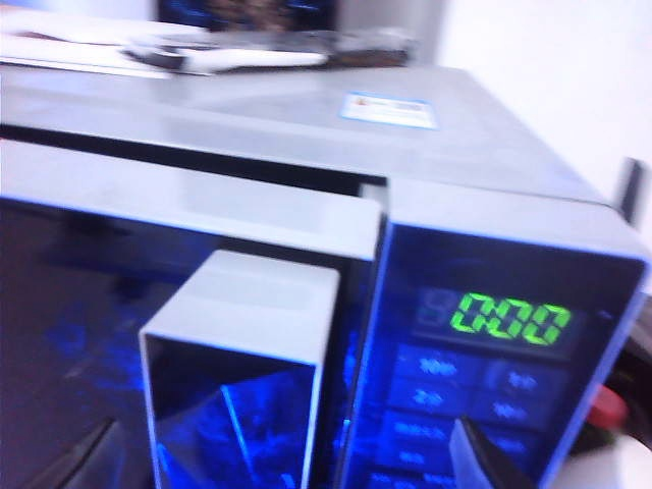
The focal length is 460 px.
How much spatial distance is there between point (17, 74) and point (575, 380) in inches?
10.51

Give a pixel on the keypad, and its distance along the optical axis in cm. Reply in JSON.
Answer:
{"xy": [458, 406], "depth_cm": 16.4}

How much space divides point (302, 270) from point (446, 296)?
0.054 meters

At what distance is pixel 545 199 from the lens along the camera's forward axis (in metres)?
0.156

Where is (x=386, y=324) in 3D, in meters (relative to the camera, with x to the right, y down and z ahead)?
(0.018, 0.027, 0.151)

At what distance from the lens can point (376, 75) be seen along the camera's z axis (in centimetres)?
32.5

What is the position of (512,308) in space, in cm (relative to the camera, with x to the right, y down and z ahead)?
(5.6, 2.0, 14.4)

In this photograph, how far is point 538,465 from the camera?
0.172 meters

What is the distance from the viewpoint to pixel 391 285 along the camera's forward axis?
145mm

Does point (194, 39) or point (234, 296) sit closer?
point (234, 296)

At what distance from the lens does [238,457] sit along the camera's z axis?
106 mm

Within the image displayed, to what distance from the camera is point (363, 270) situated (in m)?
0.125

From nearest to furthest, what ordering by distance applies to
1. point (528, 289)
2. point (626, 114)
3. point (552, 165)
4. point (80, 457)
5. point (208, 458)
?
point (80, 457) → point (208, 458) → point (528, 289) → point (552, 165) → point (626, 114)

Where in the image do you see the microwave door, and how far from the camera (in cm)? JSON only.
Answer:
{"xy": [183, 337], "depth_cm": 9.1}

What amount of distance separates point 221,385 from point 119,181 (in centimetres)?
7.4

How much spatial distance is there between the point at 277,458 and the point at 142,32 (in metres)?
0.353

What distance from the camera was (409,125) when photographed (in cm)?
21.6

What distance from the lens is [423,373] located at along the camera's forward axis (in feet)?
0.520

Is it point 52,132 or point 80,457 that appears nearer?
point 80,457
